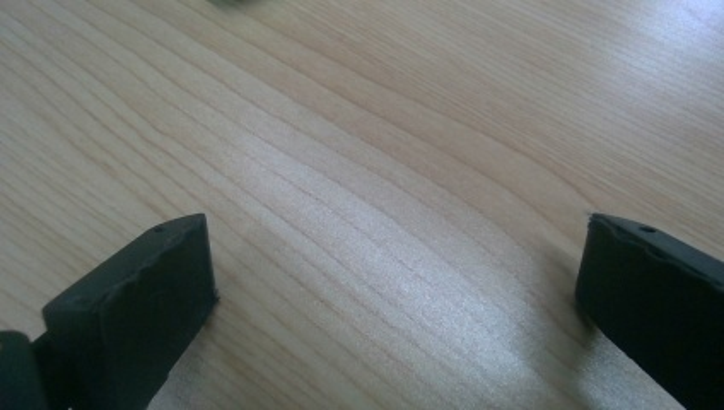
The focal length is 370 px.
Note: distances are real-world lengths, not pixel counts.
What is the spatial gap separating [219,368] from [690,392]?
0.093 metres

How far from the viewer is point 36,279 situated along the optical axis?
0.098 metres

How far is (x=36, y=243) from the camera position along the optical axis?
10.2 centimetres

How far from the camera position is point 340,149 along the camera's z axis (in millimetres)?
115

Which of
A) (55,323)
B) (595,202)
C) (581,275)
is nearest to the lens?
(55,323)

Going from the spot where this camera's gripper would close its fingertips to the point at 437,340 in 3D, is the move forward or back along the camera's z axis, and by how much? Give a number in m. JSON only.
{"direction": "back", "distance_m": 0.021}

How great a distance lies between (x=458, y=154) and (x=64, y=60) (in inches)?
5.59

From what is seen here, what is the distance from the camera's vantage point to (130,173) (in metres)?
0.112

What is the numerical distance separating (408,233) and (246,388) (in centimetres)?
5.6

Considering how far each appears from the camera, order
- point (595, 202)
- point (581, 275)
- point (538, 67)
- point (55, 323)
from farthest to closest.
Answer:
point (538, 67), point (595, 202), point (581, 275), point (55, 323)

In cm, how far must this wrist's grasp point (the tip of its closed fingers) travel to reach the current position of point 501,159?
4.0

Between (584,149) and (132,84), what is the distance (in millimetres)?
151

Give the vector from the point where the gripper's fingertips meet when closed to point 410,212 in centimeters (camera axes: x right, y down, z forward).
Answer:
(0.5, -0.4, -0.6)

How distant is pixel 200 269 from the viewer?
78mm

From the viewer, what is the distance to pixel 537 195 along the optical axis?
0.356ft

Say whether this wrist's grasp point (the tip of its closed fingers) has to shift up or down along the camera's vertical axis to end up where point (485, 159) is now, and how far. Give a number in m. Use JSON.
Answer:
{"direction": "up", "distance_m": 0.020}

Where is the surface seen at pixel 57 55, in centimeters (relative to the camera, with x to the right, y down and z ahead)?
(-11.0, -5.4, 13.3)

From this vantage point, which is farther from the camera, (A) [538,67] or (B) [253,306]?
(A) [538,67]

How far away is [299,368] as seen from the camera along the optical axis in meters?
0.089

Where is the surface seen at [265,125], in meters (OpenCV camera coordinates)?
(-0.031, -0.025, 0.119)

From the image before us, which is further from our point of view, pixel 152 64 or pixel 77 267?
pixel 152 64

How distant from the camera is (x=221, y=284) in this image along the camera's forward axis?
0.098 m

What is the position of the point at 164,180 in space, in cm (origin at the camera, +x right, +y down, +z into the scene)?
(-5.9, -0.7, 11.1)

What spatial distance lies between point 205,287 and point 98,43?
0.114 m

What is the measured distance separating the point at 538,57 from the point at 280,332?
0.412 ft

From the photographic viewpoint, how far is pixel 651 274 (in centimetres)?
6.5

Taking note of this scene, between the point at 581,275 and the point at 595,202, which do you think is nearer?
the point at 581,275
